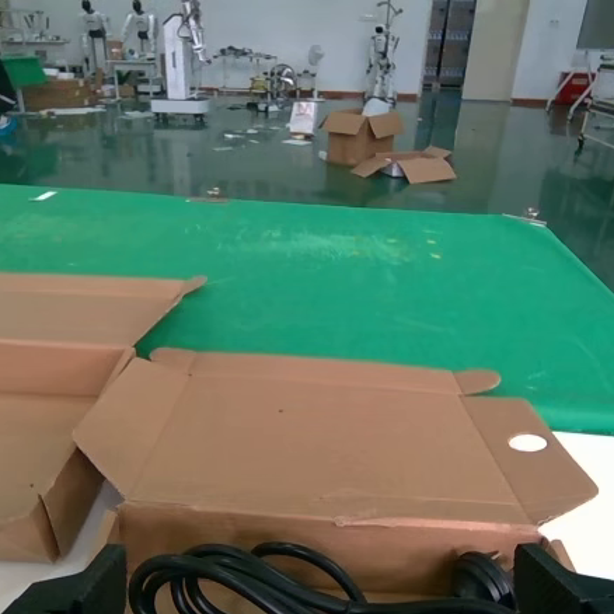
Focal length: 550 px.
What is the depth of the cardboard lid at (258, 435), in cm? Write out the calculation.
Real size ≈ 31.5 cm
Endpoints: (81, 424), (569, 457)
Size in pixels = √((569 - 81)² + (457 - 424)²) = 489 px
Depth = focal length × real size / size in pixels = 550 × 31.5 / 489 = 35.4 cm
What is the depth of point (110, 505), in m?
0.37
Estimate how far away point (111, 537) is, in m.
0.29
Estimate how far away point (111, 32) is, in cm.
629.4
